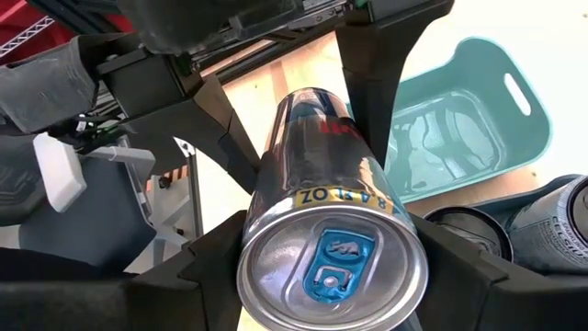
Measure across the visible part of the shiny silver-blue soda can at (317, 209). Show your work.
Physical span ≈ 4.4 cm
Edges: (249, 209), (403, 209)
Span in the image = 403 - 249 = 154 px
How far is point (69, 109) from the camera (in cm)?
9.5
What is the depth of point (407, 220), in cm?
7.9
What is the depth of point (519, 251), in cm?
24.8
